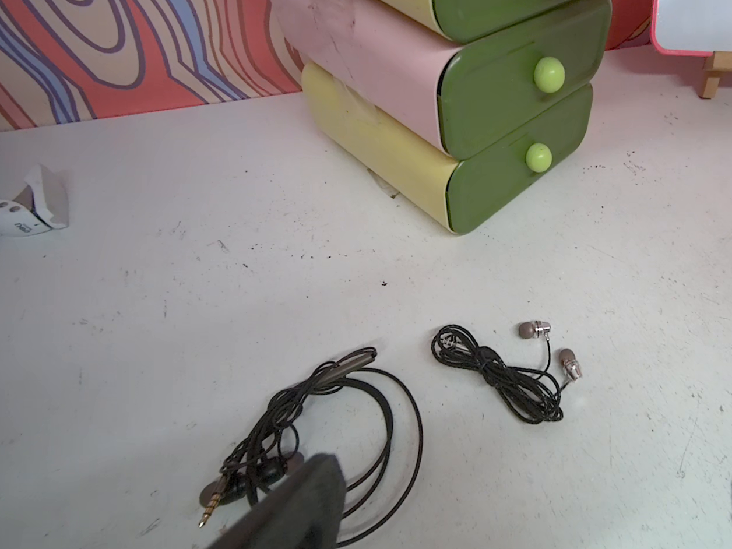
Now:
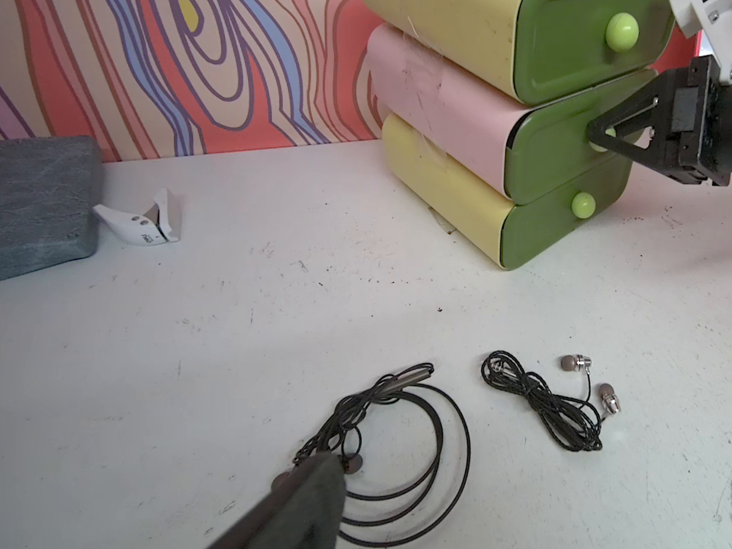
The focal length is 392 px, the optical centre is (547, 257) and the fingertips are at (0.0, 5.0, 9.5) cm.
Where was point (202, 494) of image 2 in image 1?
[120, 515]
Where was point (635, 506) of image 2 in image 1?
[598, 472]
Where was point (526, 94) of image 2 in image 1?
[453, 29]
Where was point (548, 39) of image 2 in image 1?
out of view
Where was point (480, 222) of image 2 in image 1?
[422, 183]
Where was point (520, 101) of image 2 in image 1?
[447, 37]
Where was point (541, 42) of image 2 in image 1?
out of view
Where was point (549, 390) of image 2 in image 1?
[504, 363]
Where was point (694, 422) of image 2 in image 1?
[658, 379]
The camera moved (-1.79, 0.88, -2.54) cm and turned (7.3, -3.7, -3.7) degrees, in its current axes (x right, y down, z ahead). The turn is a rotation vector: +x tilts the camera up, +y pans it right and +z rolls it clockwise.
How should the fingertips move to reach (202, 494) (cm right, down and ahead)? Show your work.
In image 1: (120, 515)
Lens distortion: small
Corrected for the turn = (120, 515) rotated by (-7.3, 3.7, 3.7) degrees = (120, 542)
Shift in x = 120 - 202 = -82 px
Pixels from centre = 120 - 547 = -427 px
Depth = (focal length × move right - pixels from centre × move ahead) / shift = (392 × (-1.79) - (-427) × (-2.54)) / (-82) = (-701.68 - 1084.58) / (-82) = -1786.26 / (-82) = 21.8 cm
Right of the camera ≈ -19.3 cm
Down from the camera ≈ 12.5 cm
From the fingertips = (right, down, depth) - fingertips = (-19.3, 12.5, 21.8) - (0.0, 5.0, 9.5) = (-19.3, 7.5, 12.3) cm
Would closing now pinch that exact spot? no
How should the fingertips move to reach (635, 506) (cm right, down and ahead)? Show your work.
In image 1: (598, 472)
Lens distortion: small
Corrected for the turn = (598, 472) rotated by (-7.3, 3.7, 3.7) degrees = (612, 549)
Shift in y = 549 - 506 = 43 px
Pixels from centre = 549 - 257 = 292 px
Depth = (focal length × move down - pixels from centre × move ahead) / shift = (392 × 0.88 - 292 × (-2.54)) / 43 = (344.96 - (-741.68)) / 43 = 1086.64 / 43 = 25.3 cm
Right of the camera ≈ 5.7 cm
Down from the camera ≈ 15.1 cm
From the fingertips = (right, down, depth) - fingertips = (5.7, 15.1, 25.3) - (0.0, 5.0, 9.5) = (5.7, 10.1, 15.8) cm
Would closing now pinch that exact spot? no
